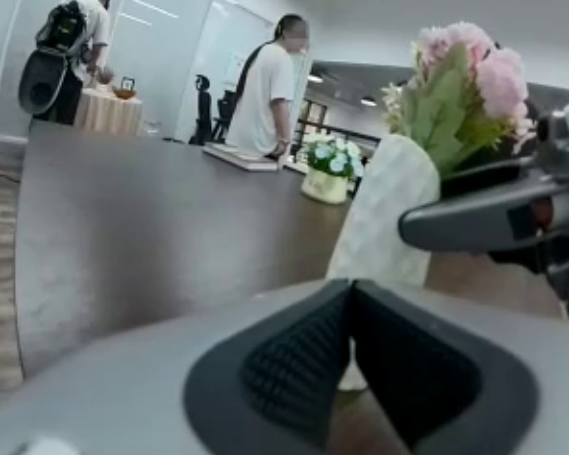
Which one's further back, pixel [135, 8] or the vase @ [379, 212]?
pixel [135, 8]
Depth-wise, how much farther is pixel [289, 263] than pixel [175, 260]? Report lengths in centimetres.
6.1
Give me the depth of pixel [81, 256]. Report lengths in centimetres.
30.3
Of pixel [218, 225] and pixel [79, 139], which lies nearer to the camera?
pixel [218, 225]
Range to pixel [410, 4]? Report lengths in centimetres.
316.1
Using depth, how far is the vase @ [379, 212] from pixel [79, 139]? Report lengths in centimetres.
83.9
